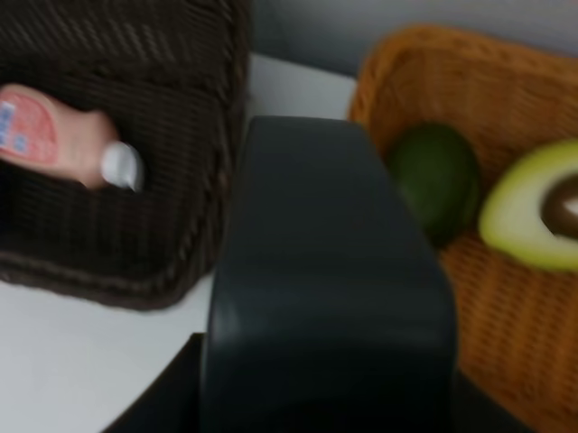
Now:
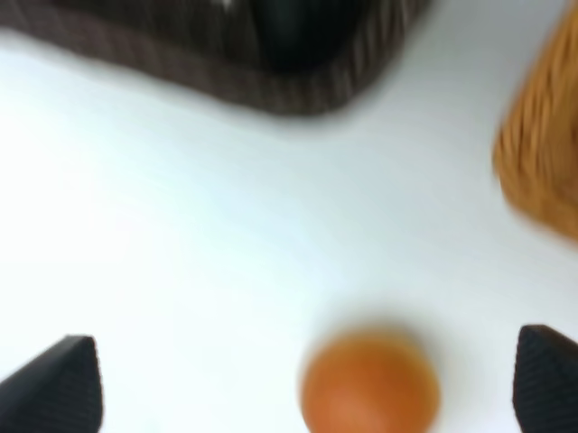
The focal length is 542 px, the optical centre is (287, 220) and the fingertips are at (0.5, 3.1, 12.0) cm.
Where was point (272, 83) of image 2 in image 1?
[134, 287]
